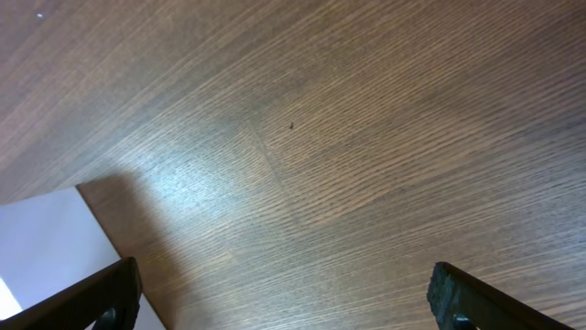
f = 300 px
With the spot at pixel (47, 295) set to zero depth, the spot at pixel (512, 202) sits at -0.038 m.
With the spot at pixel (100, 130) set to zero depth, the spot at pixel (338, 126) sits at -0.060 m.
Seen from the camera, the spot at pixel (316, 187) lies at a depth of 0.232 m.
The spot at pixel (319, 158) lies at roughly 0.227 m from the camera.
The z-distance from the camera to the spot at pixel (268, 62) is 0.223 m.
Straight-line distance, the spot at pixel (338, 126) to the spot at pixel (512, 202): 0.127 m.
